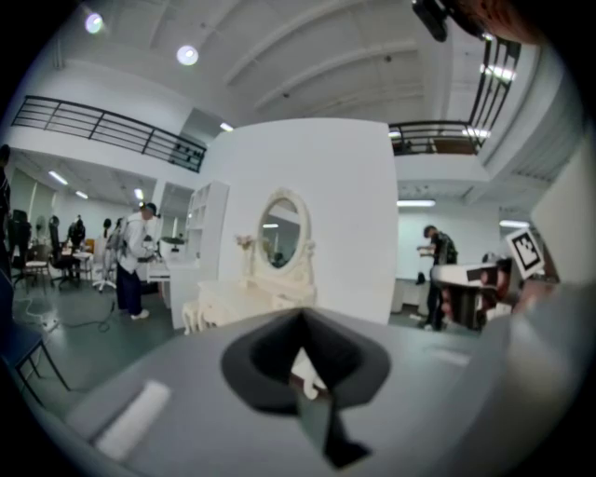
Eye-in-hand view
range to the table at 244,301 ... 79.8 cm.
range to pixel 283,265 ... 105.6 cm.
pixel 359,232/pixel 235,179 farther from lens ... Pixel 235,179.
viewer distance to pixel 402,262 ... 264.3 cm.
